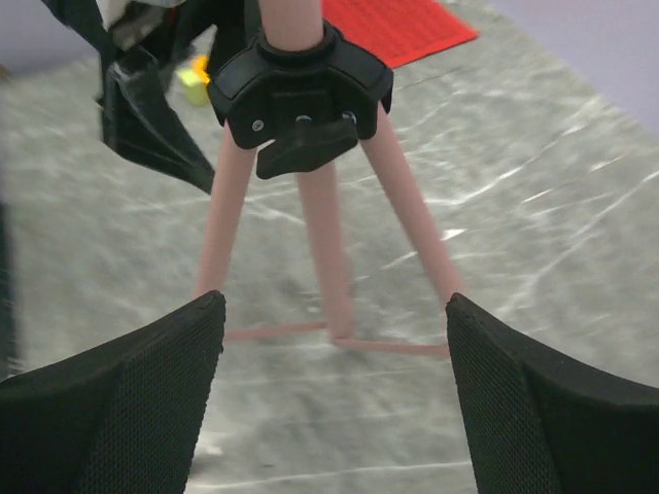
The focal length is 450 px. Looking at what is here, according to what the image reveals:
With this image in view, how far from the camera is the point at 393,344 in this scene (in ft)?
1.301

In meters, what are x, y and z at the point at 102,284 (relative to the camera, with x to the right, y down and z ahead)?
(-0.225, 0.037, 0.452)

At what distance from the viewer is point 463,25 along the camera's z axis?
2.108 ft

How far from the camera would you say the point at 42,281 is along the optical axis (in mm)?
458

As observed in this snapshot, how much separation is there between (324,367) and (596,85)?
498 mm

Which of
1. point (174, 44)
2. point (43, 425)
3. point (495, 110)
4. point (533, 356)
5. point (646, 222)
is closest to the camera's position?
point (43, 425)

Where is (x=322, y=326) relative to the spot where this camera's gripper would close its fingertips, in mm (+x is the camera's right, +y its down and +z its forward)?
(-7, 55, 261)

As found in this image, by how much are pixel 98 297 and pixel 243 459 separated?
8.48 inches

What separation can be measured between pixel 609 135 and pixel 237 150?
51.4 centimetres

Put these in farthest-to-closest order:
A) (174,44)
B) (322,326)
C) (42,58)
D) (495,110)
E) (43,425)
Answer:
(42,58) → (495,110) → (322,326) → (174,44) → (43,425)

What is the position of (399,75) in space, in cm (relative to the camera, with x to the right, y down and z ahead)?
(9.3, -22.9, 59.2)

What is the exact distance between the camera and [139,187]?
517mm

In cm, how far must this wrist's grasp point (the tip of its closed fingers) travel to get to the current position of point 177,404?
5.8

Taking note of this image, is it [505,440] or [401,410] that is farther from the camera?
[401,410]

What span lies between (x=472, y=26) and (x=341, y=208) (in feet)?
1.250

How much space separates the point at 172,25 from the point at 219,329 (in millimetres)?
186

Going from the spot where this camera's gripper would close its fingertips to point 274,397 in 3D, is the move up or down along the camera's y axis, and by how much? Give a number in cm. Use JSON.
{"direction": "down", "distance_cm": 10.9}

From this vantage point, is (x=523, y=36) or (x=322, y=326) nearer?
(x=322, y=326)

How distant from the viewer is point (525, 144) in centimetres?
51.1

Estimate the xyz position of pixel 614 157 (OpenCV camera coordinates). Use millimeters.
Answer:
(325, -102, 492)

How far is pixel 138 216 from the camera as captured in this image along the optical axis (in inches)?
19.47

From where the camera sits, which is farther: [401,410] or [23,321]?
[23,321]

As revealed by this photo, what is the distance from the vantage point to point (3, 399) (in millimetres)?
59

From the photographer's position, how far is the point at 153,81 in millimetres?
236

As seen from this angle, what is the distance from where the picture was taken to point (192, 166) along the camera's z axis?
0.292 meters

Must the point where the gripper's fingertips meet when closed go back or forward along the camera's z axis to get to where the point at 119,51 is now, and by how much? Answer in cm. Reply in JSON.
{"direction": "forward", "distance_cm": 8.2}

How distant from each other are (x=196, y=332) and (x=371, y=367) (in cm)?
28.4
